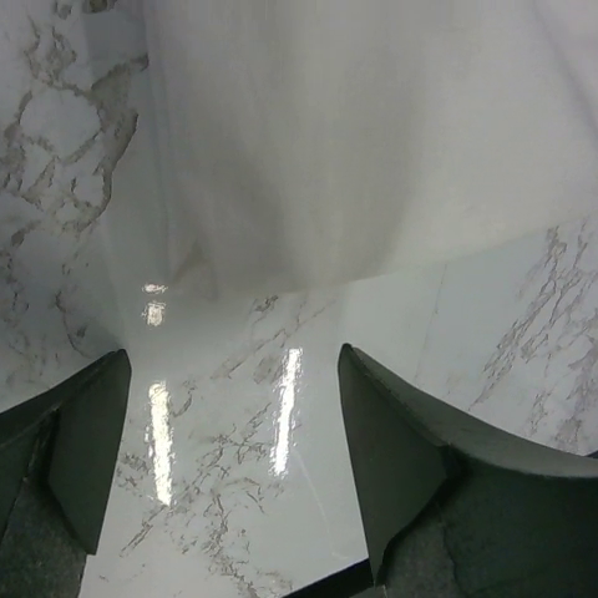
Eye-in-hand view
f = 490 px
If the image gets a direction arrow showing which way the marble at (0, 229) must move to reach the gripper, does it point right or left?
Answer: Right
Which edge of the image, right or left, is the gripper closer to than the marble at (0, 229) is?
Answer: Right
